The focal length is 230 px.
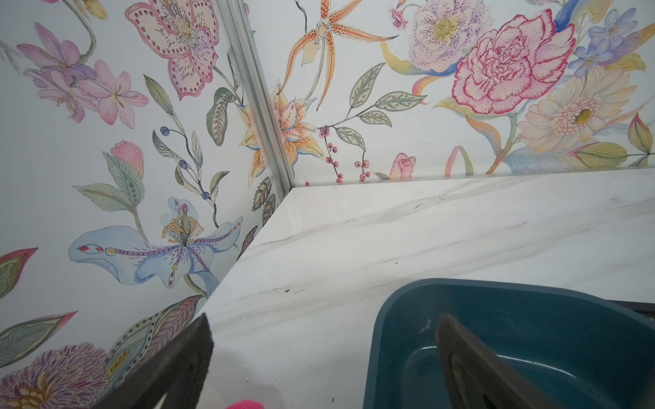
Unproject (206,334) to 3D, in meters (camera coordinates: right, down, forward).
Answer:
(-0.047, 0.051, 0.092)

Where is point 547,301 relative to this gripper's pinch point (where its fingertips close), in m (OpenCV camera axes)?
(0.153, 0.015, 0.062)

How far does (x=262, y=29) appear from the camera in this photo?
1.442 feet

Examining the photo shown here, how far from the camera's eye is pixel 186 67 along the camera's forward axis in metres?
0.348

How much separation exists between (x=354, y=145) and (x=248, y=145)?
22.4 cm

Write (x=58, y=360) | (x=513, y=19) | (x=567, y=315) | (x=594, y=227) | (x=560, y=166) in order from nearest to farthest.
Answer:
(x=567, y=315) → (x=58, y=360) → (x=594, y=227) → (x=513, y=19) → (x=560, y=166)

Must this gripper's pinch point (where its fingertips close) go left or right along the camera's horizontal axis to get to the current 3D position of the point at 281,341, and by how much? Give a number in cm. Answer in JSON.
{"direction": "left", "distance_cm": 4.3}

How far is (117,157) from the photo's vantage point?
266 millimetres

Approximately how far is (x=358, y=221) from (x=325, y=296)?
0.463 feet

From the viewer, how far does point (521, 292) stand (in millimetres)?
160

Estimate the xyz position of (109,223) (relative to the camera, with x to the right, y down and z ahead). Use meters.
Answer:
(-0.242, 0.026, 0.258)

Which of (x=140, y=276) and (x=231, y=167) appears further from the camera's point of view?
(x=231, y=167)

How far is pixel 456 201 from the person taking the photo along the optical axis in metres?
0.366

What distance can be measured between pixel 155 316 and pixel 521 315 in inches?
15.46

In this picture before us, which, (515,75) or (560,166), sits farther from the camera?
(560,166)

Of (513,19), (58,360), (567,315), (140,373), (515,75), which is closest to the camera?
(140,373)

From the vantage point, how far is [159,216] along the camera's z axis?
0.309 m

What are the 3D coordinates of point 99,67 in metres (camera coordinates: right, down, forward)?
(-0.247, -0.134, 0.251)

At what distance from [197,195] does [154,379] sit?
1.118 feet

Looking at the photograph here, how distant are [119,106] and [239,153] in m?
0.201

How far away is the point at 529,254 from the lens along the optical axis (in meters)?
0.259

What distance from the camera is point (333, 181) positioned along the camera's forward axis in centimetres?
55.5

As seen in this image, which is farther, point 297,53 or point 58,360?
point 297,53

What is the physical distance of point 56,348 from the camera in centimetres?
21.7

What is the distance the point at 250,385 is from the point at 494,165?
0.503 m

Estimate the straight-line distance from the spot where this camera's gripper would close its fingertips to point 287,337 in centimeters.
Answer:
17.1

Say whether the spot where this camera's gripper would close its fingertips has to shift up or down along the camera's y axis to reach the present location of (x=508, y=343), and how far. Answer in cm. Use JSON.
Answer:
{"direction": "down", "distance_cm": 5.5}
